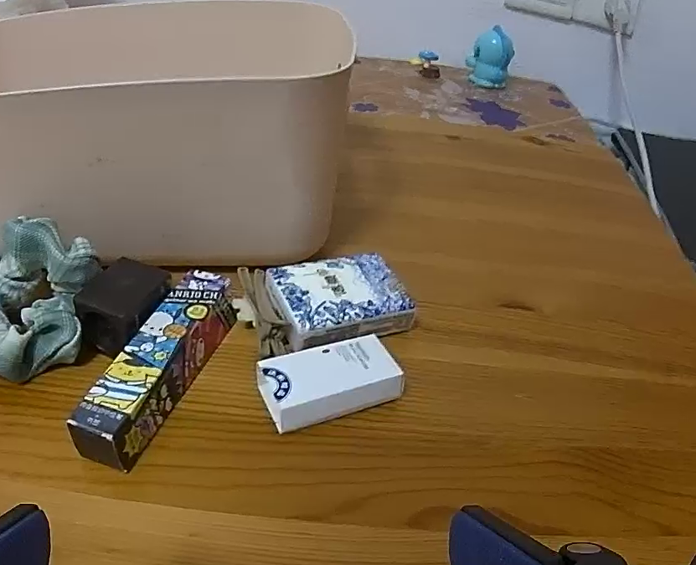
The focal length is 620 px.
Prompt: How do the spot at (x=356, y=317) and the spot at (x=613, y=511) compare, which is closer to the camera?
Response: spot at (x=613, y=511)

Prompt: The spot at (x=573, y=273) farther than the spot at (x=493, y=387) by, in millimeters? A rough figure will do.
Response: 92

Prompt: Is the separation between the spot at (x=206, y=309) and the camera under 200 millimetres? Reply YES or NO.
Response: NO.

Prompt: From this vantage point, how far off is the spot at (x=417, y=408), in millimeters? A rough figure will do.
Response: 282

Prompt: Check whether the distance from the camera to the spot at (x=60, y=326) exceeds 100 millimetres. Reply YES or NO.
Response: YES.

